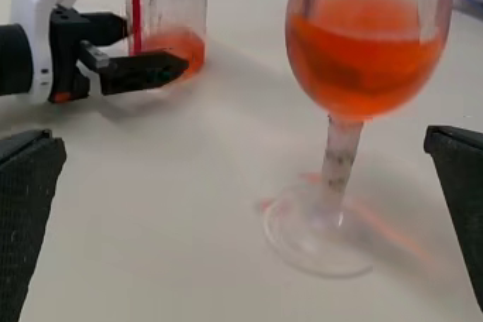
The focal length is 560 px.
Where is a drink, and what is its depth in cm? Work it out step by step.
Pixel: (359, 55)
Endpoints: (299, 83), (417, 15)
Size in pixels = √((417 − 299)² + (83 − 15)²) = 136 px
True size ≈ 5.7 cm
Distance = focal length × true size / size in pixels = 560 × 5.7 / 136 = 23.5 cm
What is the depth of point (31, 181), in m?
0.09
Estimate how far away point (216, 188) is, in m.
0.33
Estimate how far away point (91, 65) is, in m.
0.38
